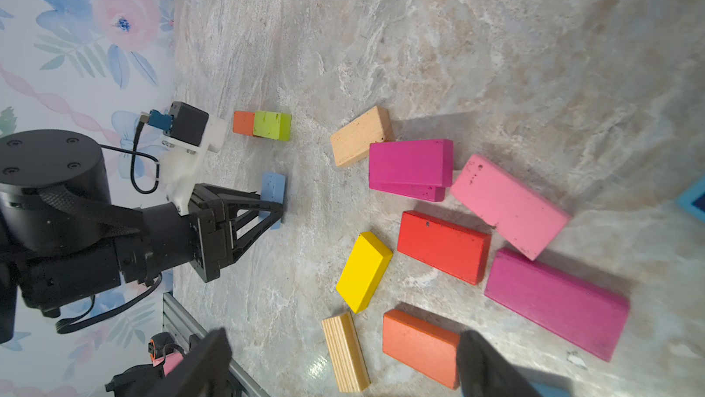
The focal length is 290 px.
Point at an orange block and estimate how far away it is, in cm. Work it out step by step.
Pixel: (420, 344)
Opposite edges: (414, 368), (432, 324)
Span in the image = sqrt((432 - 414)^2 + (368 - 324)^2) = 48 px
Physical span ≈ 3.3 cm
Distance = focal length * physical span / span in the image = 290 * 3.3 / 48 = 19.9 cm
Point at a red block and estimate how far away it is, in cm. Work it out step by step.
Pixel: (446, 246)
Opposite edges: (399, 233), (486, 261)
Span in the image = sqrt((486 - 399)^2 + (261 - 233)^2) = 91 px
Physical span ≈ 6.2 cm
Distance = focal length * physical span / span in the image = 290 * 6.2 / 91 = 19.8 cm
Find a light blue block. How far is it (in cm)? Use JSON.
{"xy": [272, 180], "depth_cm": 35.5}
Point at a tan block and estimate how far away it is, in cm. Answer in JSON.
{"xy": [371, 129], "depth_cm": 24.6}
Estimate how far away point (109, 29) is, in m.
0.642
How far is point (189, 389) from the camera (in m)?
0.073
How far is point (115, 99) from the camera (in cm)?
65.0
